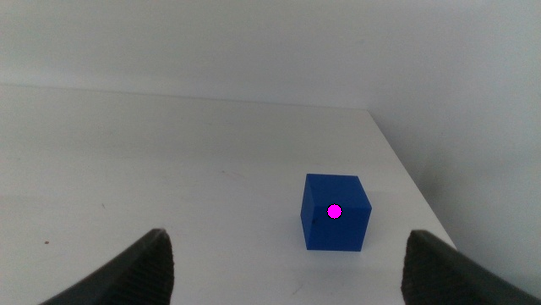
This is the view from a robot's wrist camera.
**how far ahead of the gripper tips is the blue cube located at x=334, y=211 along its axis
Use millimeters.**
Approx. 186 millimetres

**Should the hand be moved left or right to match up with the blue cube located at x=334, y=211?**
Right

